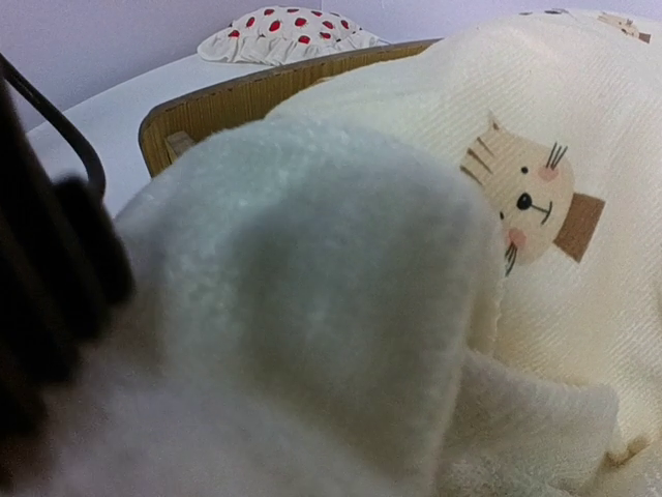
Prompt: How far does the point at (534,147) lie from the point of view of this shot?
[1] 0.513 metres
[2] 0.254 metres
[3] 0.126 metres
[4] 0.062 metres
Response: 4

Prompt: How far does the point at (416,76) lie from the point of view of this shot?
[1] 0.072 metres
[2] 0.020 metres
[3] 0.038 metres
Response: 1

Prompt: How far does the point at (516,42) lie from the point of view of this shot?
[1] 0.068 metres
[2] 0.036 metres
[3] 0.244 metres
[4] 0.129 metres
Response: 1

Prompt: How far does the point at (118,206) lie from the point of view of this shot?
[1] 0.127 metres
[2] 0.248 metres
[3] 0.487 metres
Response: 2

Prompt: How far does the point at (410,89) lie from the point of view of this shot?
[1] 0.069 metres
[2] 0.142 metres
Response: 1

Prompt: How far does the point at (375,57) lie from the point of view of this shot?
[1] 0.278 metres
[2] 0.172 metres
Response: 2

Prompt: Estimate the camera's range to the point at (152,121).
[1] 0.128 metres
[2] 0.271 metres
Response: 1

